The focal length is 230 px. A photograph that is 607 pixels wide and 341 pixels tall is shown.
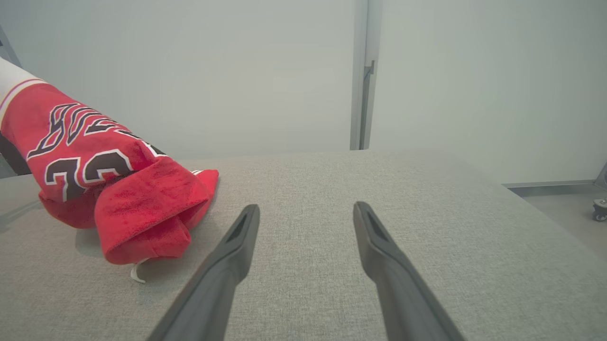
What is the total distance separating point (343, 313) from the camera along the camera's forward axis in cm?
18.2

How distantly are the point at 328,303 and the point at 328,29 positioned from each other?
26.30 inches

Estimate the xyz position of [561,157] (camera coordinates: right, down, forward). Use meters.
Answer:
(0.927, -0.118, 0.799)

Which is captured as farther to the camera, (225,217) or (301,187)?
(301,187)

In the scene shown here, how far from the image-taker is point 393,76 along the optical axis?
672 millimetres

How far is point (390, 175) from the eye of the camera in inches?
14.22

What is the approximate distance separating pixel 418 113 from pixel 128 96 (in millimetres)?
889

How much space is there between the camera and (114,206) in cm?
16.8

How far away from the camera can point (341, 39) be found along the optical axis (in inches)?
24.54

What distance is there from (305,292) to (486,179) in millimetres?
339

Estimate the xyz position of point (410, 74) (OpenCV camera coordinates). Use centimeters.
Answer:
(30.8, -33.3, 66.8)

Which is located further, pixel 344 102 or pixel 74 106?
pixel 344 102

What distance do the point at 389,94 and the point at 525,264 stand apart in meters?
0.604

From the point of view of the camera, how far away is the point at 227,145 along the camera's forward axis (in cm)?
77.5

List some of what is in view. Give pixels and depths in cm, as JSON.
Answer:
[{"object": "wall", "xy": [189, 70], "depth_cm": 66.0}]

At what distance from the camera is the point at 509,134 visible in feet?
2.490

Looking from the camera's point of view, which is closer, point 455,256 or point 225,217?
point 455,256

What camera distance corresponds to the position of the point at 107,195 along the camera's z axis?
6.73 inches
